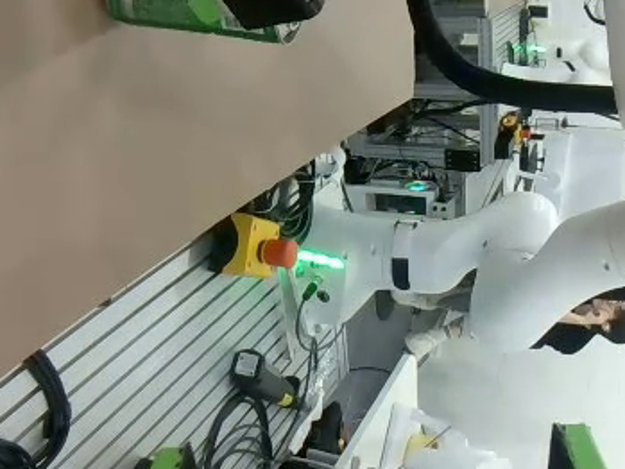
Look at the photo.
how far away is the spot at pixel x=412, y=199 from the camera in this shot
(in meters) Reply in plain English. Around 3.01 m.
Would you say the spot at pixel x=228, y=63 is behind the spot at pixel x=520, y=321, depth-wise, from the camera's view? no
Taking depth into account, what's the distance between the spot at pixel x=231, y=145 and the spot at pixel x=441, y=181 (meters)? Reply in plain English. Approximately 2.42 m.
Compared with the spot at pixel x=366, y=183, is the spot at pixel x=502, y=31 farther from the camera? no
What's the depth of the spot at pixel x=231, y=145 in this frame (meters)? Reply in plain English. Looks like 0.60 m.
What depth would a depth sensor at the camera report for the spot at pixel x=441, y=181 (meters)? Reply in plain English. Roughly 2.93 m from the viewpoint.
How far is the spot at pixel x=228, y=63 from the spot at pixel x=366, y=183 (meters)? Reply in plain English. Looks like 2.53 m.
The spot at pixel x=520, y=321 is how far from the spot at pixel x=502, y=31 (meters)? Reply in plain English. Around 1.93 m, point to point.
